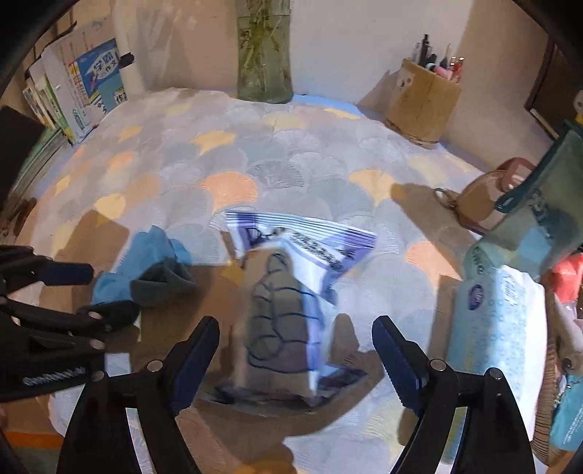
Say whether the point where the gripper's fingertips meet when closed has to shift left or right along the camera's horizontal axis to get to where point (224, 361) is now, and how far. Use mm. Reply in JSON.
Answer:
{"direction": "left", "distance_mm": 47}

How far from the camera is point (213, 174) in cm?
21.3

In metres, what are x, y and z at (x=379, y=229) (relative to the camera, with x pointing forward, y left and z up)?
(0.185, -0.074, 0.020)

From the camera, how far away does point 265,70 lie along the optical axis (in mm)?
272

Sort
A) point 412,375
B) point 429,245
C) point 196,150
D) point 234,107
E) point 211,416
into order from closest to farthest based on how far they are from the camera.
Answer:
1. point 412,375
2. point 211,416
3. point 429,245
4. point 196,150
5. point 234,107

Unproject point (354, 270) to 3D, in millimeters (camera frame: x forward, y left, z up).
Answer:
(165, -45, -13)

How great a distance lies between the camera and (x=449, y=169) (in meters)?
0.25

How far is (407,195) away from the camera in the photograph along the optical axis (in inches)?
8.25

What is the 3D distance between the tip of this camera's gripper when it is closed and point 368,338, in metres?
0.06

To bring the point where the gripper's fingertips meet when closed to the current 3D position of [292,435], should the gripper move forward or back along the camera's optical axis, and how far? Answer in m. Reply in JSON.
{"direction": "back", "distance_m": 0.021}

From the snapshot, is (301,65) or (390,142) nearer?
(390,142)

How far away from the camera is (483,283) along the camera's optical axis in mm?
116

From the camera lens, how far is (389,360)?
0.275ft

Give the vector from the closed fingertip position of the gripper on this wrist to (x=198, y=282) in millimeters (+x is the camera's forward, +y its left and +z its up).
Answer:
(26, 72, 15)

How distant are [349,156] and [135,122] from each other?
39.3 centimetres

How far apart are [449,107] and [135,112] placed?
558 millimetres

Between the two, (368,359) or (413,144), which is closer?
(368,359)

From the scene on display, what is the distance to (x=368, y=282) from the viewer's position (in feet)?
0.53

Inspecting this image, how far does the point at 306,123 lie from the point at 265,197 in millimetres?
153

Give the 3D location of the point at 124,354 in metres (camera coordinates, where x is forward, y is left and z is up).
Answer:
(0.121, 0.130, -0.078)

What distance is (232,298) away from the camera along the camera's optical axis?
15.1 centimetres

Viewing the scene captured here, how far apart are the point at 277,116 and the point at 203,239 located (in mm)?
219

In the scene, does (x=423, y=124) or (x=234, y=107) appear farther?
(x=234, y=107)

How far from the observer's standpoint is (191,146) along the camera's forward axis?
0.24m

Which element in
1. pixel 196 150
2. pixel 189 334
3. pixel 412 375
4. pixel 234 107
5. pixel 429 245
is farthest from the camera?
pixel 234 107

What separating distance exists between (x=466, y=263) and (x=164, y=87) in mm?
665

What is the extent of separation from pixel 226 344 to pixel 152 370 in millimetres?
76
